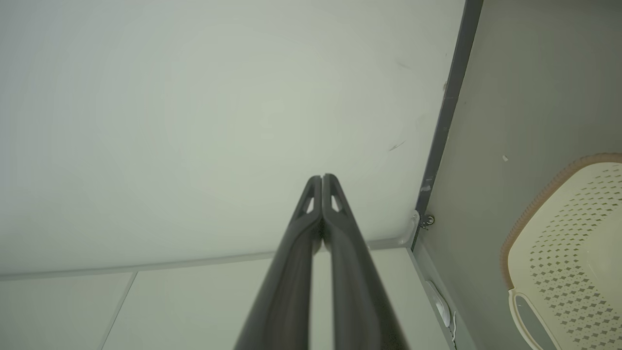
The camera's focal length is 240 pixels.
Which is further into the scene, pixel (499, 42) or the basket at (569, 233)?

Pixel (499, 42).

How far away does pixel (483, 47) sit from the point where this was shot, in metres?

0.526 m.

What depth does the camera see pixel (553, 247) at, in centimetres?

33.6 cm.

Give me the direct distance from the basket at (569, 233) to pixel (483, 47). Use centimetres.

43.8 cm.

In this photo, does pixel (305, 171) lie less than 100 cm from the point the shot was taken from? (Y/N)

Y.

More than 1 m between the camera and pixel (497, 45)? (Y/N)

N.

